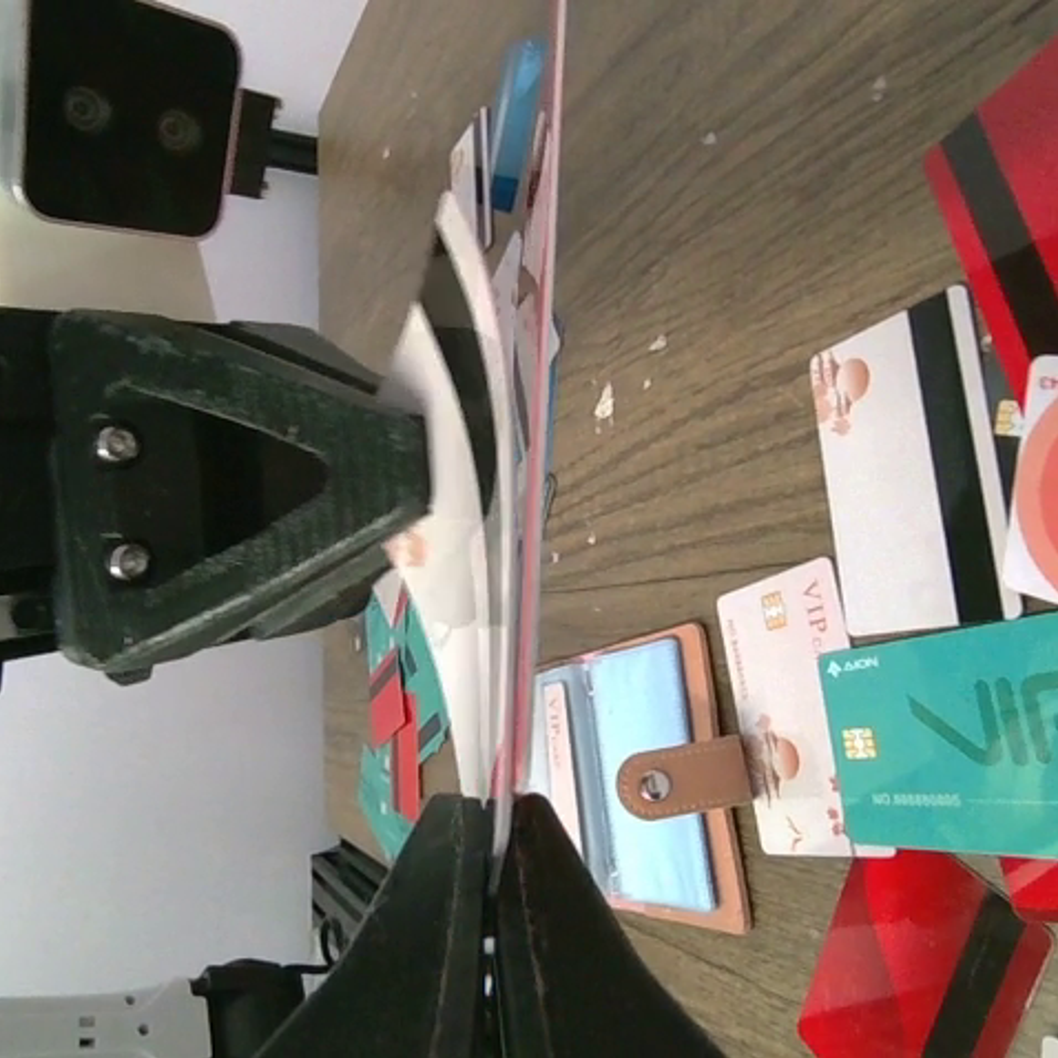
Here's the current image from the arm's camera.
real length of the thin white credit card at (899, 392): 84 mm.
